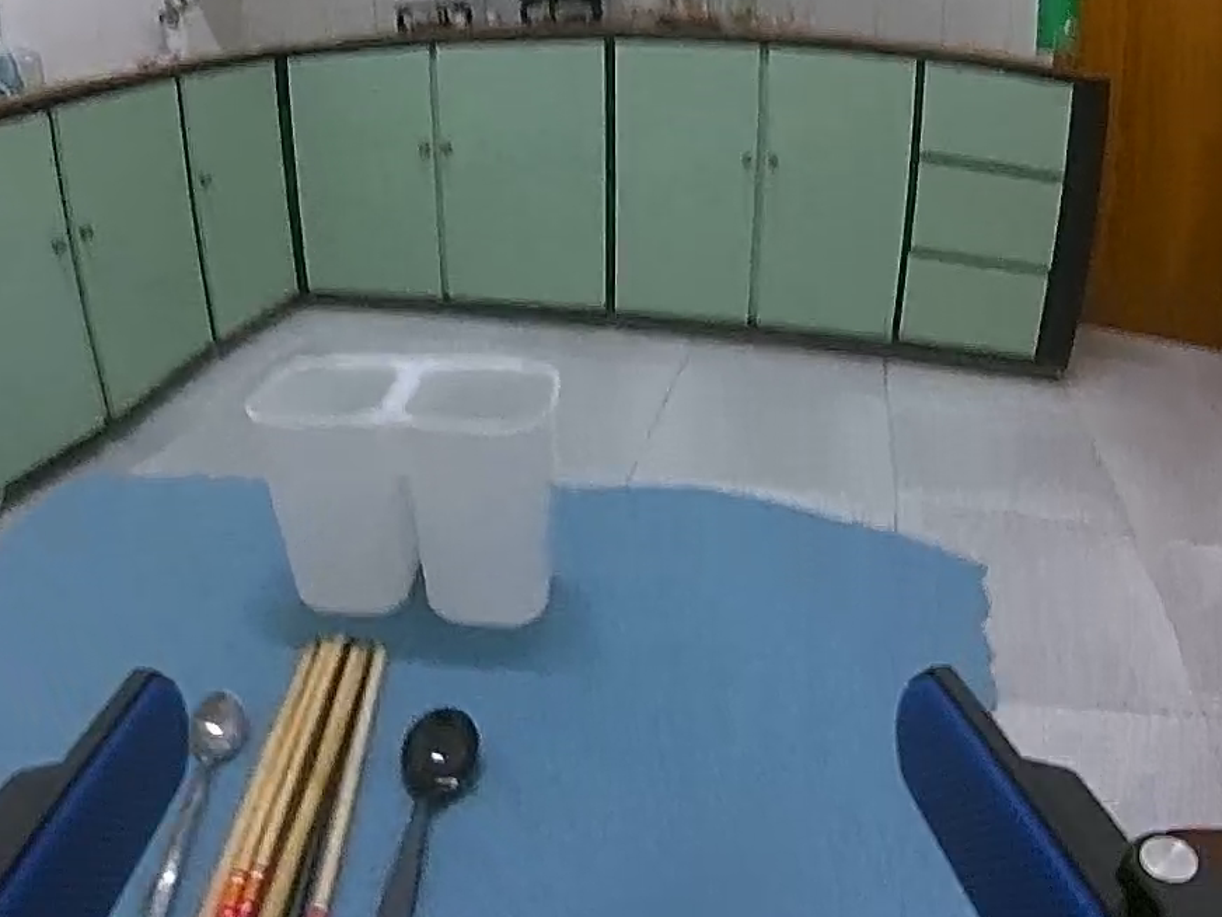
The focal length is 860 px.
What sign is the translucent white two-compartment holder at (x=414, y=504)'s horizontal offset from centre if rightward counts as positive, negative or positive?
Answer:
negative
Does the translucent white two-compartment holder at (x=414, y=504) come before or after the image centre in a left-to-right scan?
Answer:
before
